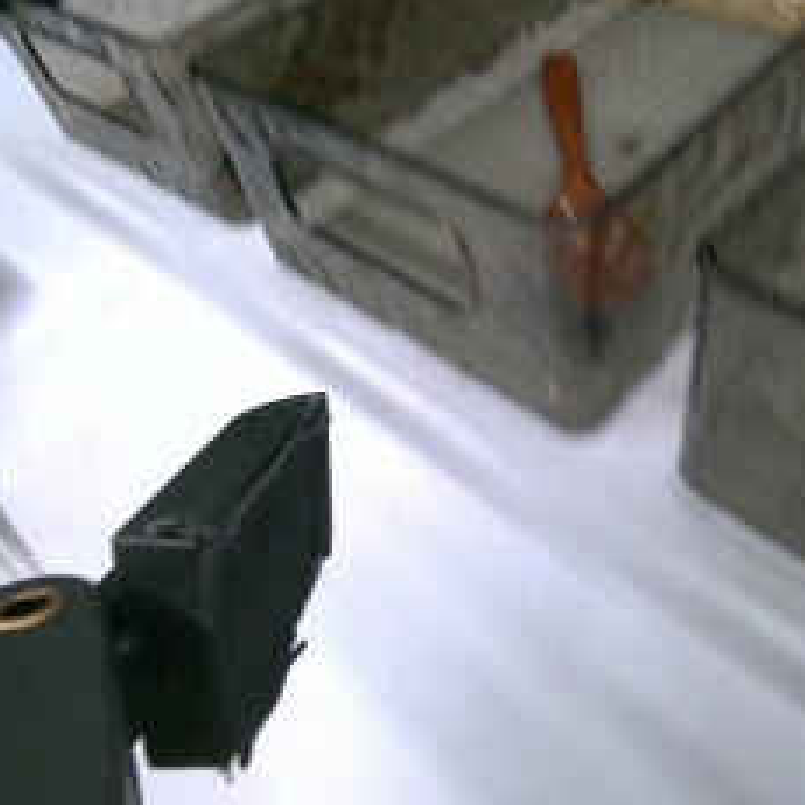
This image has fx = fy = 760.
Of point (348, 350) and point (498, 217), point (498, 217) is higher.
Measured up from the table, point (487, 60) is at 0.019 m.
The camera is 0.176 m above the table.
